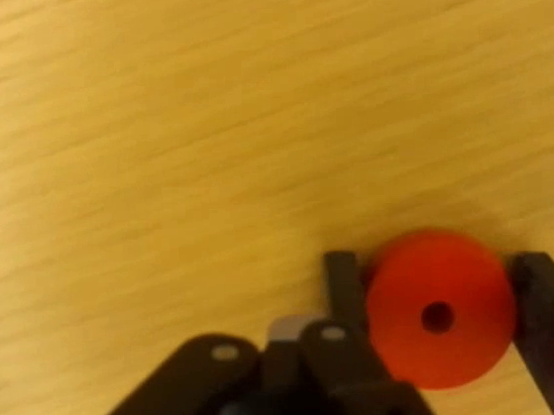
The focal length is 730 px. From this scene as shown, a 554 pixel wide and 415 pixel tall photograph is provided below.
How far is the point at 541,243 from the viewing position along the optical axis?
0.547 feet

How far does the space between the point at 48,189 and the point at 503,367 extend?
0.115 metres

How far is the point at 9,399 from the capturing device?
0.178m

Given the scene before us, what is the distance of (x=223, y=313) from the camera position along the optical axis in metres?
0.172

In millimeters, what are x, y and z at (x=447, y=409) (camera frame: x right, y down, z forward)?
(42, 49, 176)

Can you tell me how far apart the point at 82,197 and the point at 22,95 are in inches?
1.02

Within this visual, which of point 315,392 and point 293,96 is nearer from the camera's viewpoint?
point 315,392

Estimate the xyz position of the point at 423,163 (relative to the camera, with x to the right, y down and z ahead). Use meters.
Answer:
(0.033, -0.010, 0.163)

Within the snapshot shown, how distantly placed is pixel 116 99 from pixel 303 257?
55mm

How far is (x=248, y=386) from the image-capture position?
0.375 feet

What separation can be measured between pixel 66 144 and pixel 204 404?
8.1 centimetres

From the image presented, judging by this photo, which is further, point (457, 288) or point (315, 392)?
point (457, 288)

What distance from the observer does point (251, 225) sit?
167 mm

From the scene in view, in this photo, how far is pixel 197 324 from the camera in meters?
0.173

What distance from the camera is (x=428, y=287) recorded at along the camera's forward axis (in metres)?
0.159

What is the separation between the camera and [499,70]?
158 millimetres

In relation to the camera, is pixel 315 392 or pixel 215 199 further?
pixel 215 199

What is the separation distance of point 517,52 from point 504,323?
0.060 m

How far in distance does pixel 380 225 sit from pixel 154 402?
7.7 centimetres

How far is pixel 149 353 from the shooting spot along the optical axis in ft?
0.574

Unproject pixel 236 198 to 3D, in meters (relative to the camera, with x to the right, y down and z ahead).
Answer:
(-0.009, -0.002, 0.166)
